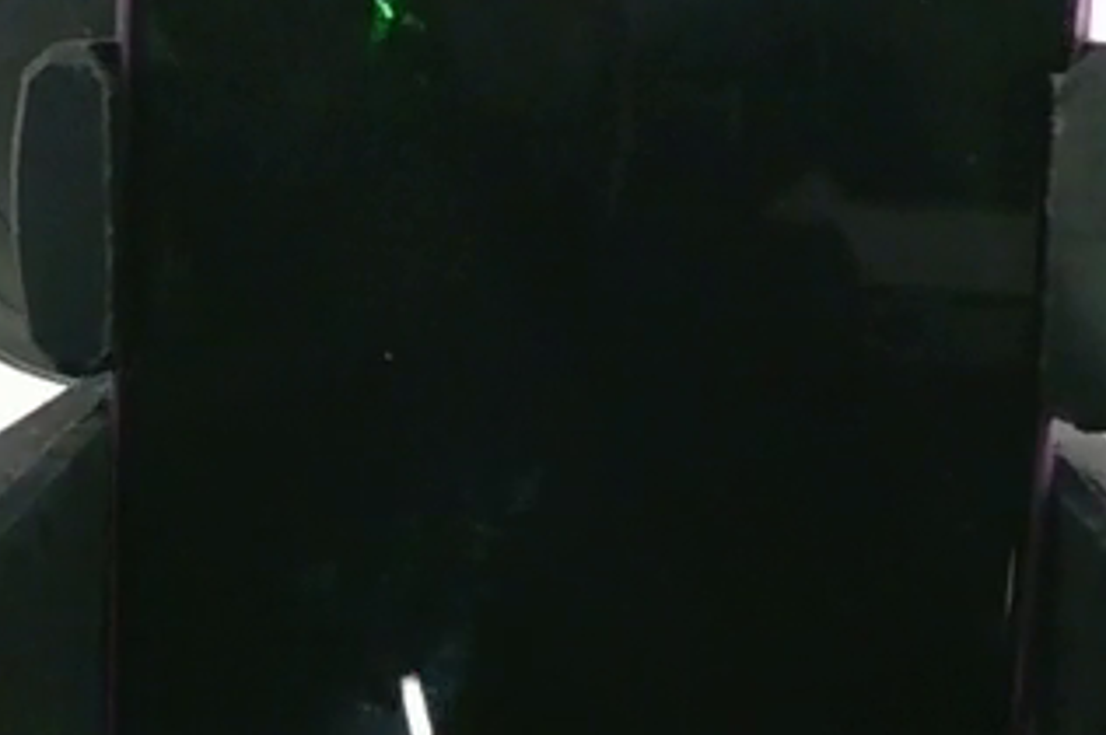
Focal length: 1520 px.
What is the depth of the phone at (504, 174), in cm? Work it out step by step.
True size ~ 6.7 cm
Edge pixels: (116, 163), (1039, 190)
Size in pixels = sqrt((1039 - 116)**2 + (190 - 163)**2) = 923 px
Depth = focal length * true size / size in pixels = 1520 * 6.7 / 923 = 11.0 cm
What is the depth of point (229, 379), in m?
0.11
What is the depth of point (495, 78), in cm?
10.9
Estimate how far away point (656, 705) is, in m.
0.11
